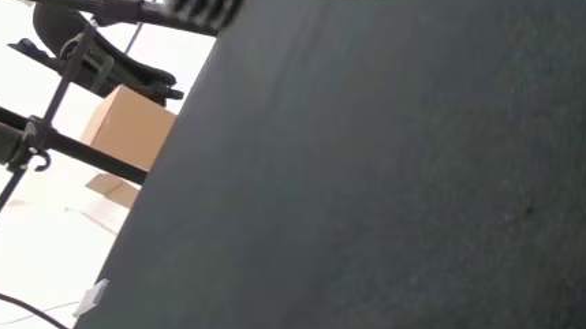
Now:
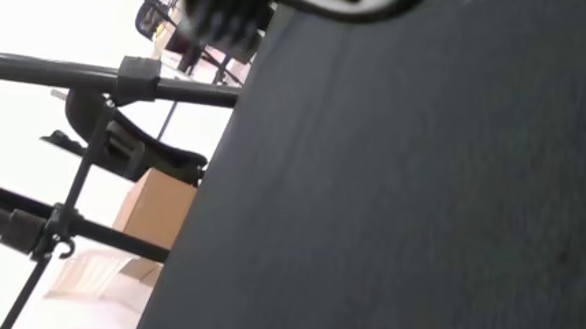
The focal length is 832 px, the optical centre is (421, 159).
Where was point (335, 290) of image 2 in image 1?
[320, 223]
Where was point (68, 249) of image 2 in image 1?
[44, 162]
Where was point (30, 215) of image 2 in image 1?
[7, 126]
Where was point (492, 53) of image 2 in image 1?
[479, 22]
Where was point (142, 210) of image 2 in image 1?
[110, 126]
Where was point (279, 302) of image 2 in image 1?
[264, 230]
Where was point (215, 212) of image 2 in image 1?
[196, 139]
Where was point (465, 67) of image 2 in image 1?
[453, 31]
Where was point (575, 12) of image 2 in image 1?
out of view
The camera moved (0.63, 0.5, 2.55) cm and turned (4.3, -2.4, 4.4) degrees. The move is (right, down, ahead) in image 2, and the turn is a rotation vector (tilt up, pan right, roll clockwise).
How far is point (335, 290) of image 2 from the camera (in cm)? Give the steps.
Same point in image 1: (320, 223)
Lens distortion: small
Corrected for the turn = (320, 223) rotated by (-4.3, 2.4, -4.4) degrees = (362, 292)
Disparity in x = 362 - 335 = 27 px
Pixels from centre = 362 - 421 = -59 px
Depth = (focal length * move right - pixels from centre * move ahead) / disparity = (832 * 0.63 - (-59) * 2.55) / 27 = (524.16 - (-150.45)) / 27 = 674.61 / 27 = 25.0 cm
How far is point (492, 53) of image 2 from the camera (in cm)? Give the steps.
Same point in image 1: (479, 22)
Lens distortion: small
Corrected for the turn = (479, 22) rotated by (-4.3, 2.4, -4.4) degrees = (505, 80)
Disparity in y = 80 - 53 = 27 px
Pixels from centre = 80 - 159 = -79 px
Depth = (focal length * move down - pixels from centre * move ahead) / disparity = (832 * 0.5 - (-79) * 2.55) / 27 = (416 - (-201.45)) / 27 = 617.45 / 27 = 22.9 cm
